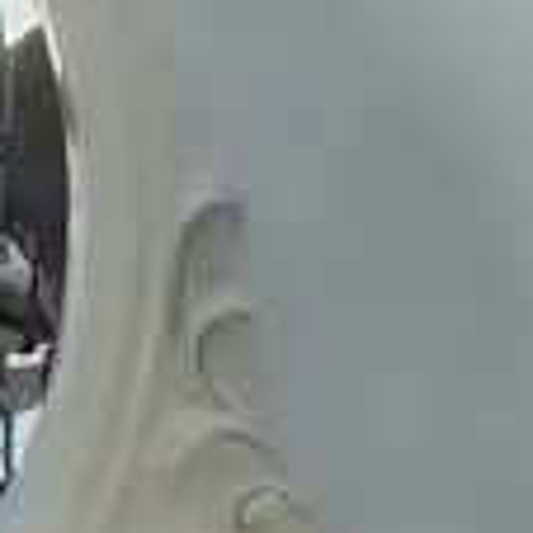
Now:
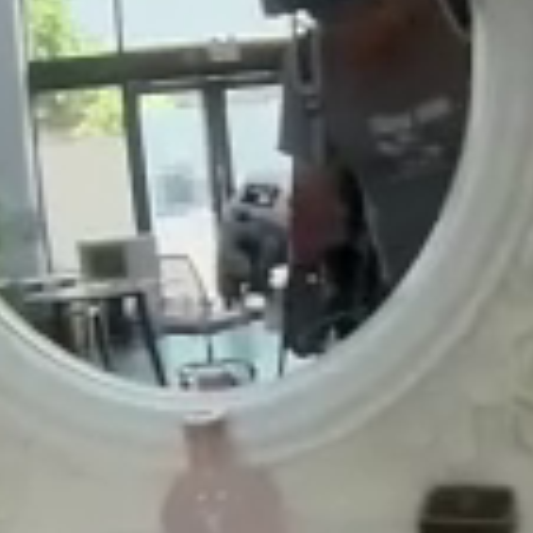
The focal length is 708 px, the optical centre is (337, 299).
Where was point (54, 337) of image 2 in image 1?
out of view
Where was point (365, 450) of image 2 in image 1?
out of view
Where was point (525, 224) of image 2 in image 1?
[146, 418]
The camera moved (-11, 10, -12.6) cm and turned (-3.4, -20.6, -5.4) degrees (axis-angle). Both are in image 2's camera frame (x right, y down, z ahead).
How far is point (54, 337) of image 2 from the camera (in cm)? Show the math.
Match in image 1: out of view, so can't triangulate
Estimated depth ≈ 52.5 cm
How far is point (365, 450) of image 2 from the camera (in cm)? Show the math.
Match in image 1: out of view, so can't triangulate
Estimated depth ≈ 53.8 cm
